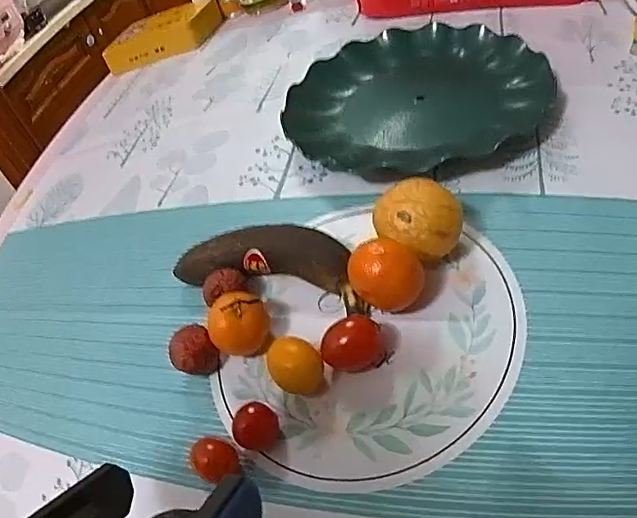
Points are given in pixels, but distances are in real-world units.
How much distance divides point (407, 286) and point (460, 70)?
0.272 metres

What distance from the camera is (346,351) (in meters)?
0.273

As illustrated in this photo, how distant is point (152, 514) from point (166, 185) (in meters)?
0.306

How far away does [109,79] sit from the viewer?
29.94 inches

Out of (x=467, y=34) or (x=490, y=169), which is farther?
(x=467, y=34)

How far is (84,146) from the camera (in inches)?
24.30

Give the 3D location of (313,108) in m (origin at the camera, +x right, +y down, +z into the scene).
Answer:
(-0.010, -0.140, 0.456)

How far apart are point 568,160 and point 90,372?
1.326ft

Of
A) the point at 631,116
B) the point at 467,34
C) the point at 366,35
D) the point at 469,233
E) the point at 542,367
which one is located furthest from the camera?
the point at 366,35

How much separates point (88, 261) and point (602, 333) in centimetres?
43.4

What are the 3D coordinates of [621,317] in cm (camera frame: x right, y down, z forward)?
(17.7, 3.1, 25.4)

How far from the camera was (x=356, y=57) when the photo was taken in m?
0.494

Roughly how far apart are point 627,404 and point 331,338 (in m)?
0.169

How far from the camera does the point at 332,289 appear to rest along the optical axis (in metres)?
0.319

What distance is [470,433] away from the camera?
0.799 feet

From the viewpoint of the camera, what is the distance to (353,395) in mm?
280

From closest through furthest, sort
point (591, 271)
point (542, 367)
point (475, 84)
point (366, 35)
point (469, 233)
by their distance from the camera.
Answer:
point (542, 367) → point (591, 271) → point (469, 233) → point (475, 84) → point (366, 35)

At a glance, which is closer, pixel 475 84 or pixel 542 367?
pixel 542 367

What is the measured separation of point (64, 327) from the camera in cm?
40.5

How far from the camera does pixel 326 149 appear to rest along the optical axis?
0.408 metres

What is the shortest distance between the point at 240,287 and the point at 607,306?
0.234 metres

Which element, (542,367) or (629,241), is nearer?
(542,367)

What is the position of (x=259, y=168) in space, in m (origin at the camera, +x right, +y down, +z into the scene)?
(-0.055, -0.081, 0.443)
